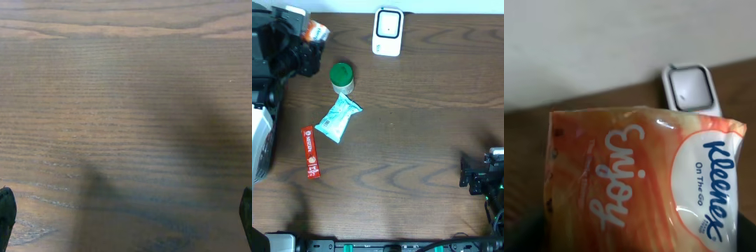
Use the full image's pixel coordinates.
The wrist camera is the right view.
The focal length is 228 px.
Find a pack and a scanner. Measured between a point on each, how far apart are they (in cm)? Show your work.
Pack: at (639, 178), depth ~ 6.9 cm
Scanner: at (692, 89), depth ~ 46.2 cm
Difference across the image ~ 14.7 cm
Depth difference = 46.2 - 6.9 = 39.3 cm
Distance = sqrt(difference across the image**2 + depth difference**2) = sqrt(14.7**2 + 39.3**2) = 42.0 cm
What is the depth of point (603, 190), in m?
0.069
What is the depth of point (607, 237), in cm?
6.6
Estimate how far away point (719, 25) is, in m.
0.442
